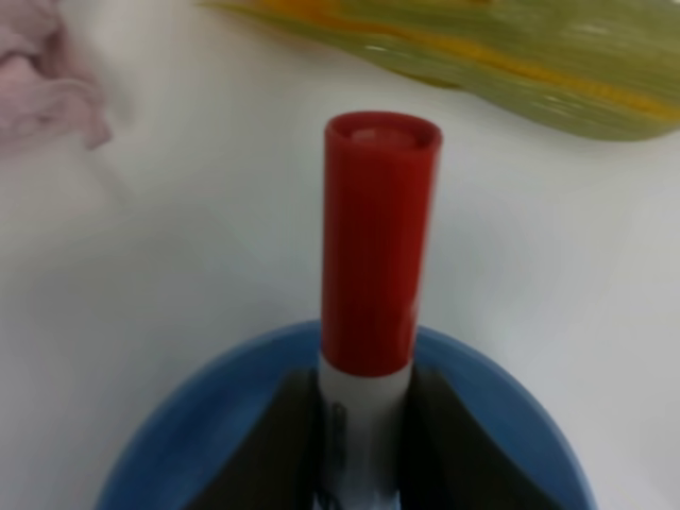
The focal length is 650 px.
Query: Is the marker pen at [369, 275] less than 5 centimeters from the camera?
Result: No.
Query: Distance, the marker pen at [369, 275] to the surface at [277, 233], in cm? Roughly is fine. Just the number.
Result: 13
Query: Give me the range from the camera to the surface at [200, 105]. Report lengths in cm. Roughly is fine. Just the number.
Result: 22
Query: How far back from the lens is the surface at [647, 306], in cm? Roughly is fine. Just the number.
Result: 23
